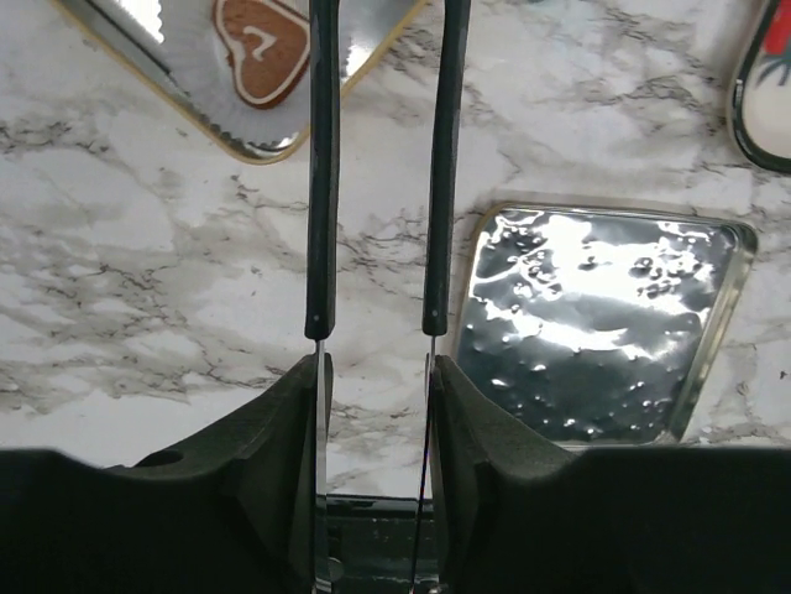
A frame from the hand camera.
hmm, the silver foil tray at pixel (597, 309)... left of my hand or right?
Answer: Right.
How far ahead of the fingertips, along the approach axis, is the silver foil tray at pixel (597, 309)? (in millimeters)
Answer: 120mm.
